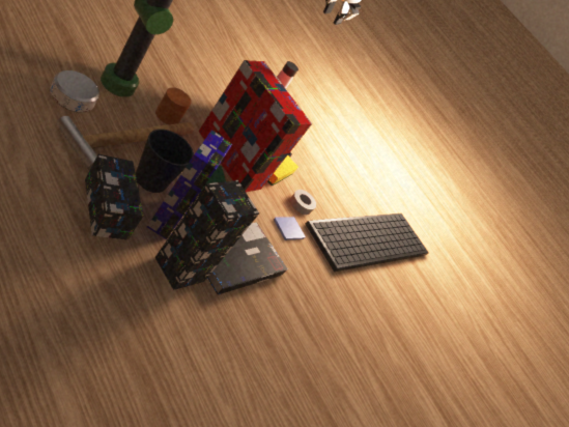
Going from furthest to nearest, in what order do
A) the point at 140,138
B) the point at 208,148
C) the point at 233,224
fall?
1. the point at 140,138
2. the point at 208,148
3. the point at 233,224

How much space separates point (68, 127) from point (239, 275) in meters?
0.402

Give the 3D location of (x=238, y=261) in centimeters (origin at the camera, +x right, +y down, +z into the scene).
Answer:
(-8.4, 8.9, 112.4)

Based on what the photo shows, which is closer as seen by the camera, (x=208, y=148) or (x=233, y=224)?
(x=233, y=224)

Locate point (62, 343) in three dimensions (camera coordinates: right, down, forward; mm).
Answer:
(-309, 181, 857)

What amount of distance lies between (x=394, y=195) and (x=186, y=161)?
702 millimetres

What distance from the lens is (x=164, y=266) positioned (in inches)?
40.66

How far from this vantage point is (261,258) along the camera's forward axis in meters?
1.164

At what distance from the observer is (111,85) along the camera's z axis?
125.6 cm

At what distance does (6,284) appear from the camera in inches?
34.21

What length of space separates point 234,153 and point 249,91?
135 mm

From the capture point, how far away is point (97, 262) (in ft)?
3.208

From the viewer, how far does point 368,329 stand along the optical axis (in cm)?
123.5

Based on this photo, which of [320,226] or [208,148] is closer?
[208,148]

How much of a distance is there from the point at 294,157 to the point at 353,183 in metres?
0.181

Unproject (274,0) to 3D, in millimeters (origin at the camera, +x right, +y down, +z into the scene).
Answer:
(-34, -710, 2056)

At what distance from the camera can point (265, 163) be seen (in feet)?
4.076

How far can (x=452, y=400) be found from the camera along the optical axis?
123.5 centimetres

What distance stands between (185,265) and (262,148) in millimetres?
342

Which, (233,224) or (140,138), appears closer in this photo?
(233,224)

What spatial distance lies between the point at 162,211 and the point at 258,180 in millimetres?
291

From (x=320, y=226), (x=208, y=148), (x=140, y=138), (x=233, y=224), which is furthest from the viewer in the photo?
(x=320, y=226)

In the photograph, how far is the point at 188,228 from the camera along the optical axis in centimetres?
97.8
